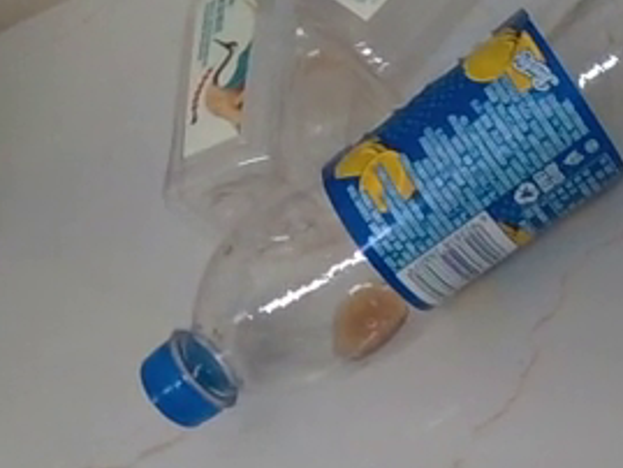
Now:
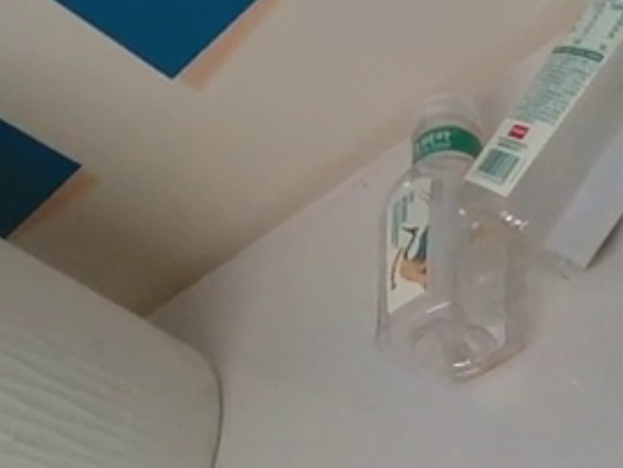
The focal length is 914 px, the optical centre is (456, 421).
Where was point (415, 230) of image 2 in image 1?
[233, 46]
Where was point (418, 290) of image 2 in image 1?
[228, 132]
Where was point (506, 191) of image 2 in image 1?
[366, 11]
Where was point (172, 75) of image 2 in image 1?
out of view
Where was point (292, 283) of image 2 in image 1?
[62, 90]
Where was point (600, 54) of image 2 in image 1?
out of view
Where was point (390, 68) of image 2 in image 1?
out of view
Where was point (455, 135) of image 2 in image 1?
out of view
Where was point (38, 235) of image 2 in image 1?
out of view
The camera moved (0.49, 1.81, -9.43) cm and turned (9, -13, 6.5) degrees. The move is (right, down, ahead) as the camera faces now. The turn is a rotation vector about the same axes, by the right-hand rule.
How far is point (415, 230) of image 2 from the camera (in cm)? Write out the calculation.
Match in image 1: (233, 46)
Lens distortion: small
With the camera's turn undone = (233, 46) rotated by (-9, 13, -6.5) degrees = (420, 228)
Shift in x = 420 − 415 = 5 px, too small to triangulate
Estimated depth ≈ 44.4 cm
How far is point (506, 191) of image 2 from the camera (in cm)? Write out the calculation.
Match in image 1: (366, 11)
Lens distortion: small
With the camera's turn undone = (366, 11) rotated by (-9, 13, -6.5) degrees = (538, 174)
Shift in x = 538 − 506 = 32 px
Pixels from centre = 538 − 456 = 82 px
Depth = (focal length × move right − pixels from centre × move ahead) ÷ shift = (914 × 0.49 − 82 × (-9.43)) ÷ 32 = (447.86 − (-773.26)) ÷ 32 = 1221.12 ÷ 32 = 38.2 cm
